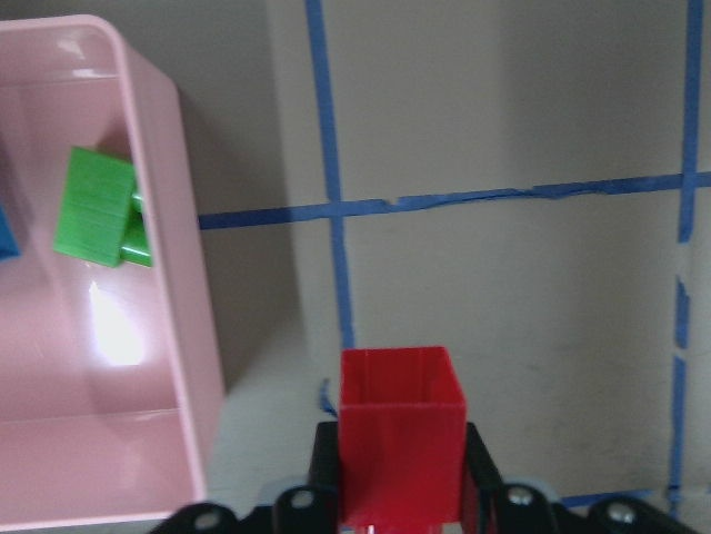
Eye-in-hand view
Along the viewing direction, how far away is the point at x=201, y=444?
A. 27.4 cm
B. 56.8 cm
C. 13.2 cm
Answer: A
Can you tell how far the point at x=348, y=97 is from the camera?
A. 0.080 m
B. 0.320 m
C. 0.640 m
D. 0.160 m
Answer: B
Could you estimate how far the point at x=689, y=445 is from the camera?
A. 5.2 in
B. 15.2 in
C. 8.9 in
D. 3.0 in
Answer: B
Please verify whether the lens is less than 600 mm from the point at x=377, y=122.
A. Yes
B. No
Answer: A
